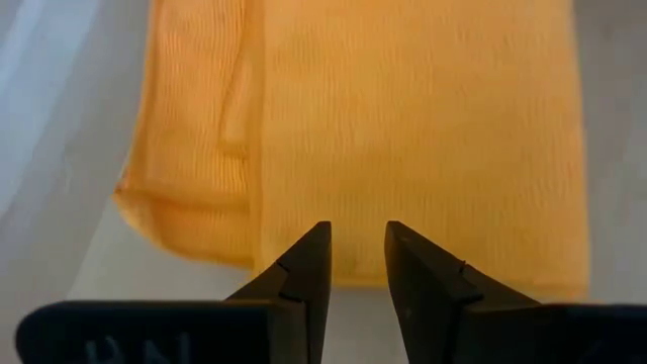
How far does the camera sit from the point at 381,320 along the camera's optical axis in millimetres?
119

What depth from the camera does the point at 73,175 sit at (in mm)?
147

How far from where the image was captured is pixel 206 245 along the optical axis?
0.423ft

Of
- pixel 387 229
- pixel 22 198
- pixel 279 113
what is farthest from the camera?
pixel 22 198

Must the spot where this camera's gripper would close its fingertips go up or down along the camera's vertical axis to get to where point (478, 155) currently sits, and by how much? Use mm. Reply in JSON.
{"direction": "up", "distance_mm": 30}

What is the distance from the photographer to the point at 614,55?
0.121 metres

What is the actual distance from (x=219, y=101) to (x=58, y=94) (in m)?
0.087

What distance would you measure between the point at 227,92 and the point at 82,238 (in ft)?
0.297

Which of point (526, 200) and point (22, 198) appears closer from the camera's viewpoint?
point (526, 200)

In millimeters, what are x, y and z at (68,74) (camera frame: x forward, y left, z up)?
(155, 123, 53)

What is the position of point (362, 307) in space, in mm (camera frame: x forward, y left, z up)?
(121, -13, -45)

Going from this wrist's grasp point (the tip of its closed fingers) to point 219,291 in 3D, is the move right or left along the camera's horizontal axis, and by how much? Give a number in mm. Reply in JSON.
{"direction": "left", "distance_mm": 52}

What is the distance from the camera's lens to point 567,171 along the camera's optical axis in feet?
0.367

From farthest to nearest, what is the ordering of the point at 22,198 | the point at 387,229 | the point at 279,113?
the point at 22,198, the point at 279,113, the point at 387,229

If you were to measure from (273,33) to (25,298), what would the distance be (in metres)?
0.154

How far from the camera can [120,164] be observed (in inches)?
5.68

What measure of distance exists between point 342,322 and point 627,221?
0.106 meters

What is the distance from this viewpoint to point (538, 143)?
0.114 meters

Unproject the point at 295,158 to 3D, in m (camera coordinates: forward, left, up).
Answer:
(0.123, 0.011, 0.010)

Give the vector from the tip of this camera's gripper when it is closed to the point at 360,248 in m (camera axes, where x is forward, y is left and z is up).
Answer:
(0.008, -0.002, -0.003)

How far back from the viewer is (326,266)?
0.087 m

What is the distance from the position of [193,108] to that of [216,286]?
0.238 ft

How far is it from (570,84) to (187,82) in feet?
0.480

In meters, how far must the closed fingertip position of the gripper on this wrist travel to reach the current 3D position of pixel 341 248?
0.010

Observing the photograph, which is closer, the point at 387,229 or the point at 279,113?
the point at 387,229

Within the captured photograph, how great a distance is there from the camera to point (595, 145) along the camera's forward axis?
0.386 feet

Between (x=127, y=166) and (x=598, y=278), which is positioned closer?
(x=598, y=278)
